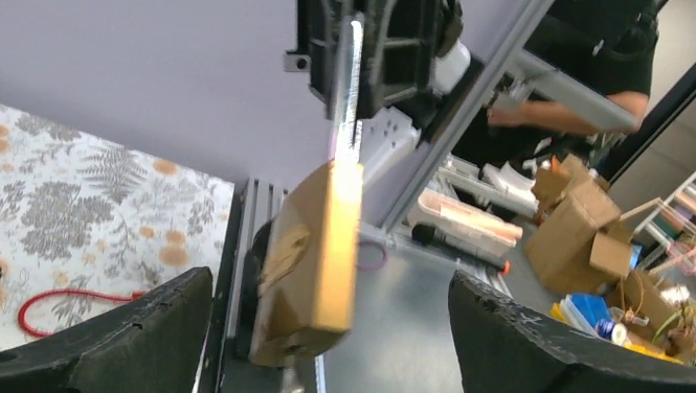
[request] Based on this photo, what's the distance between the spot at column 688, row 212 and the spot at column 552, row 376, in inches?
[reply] Somewhere around 175.4 in.
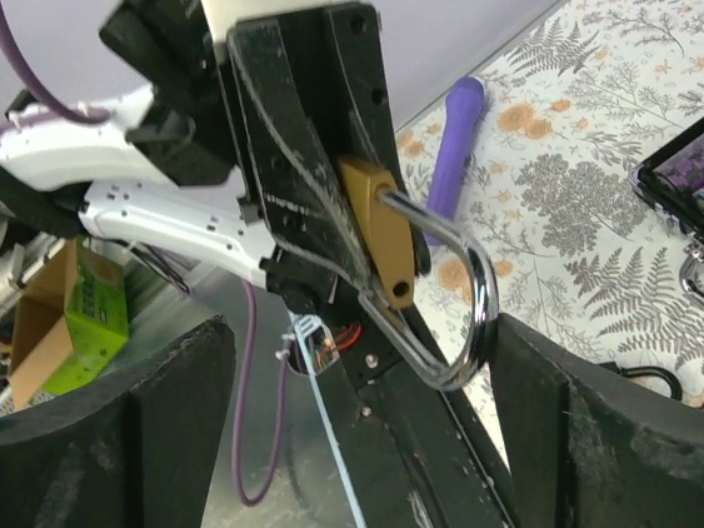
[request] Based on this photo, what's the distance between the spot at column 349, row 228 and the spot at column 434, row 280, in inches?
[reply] Somewhere around 15.9 in.
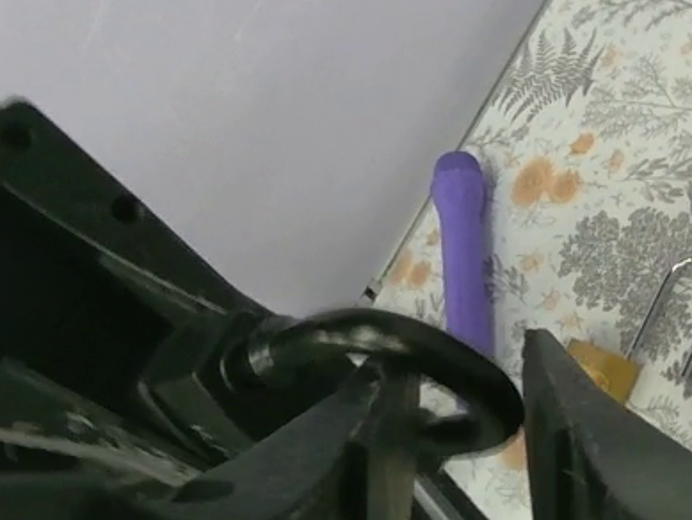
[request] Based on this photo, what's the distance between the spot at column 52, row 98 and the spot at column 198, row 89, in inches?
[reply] Somewhere around 4.7 in.
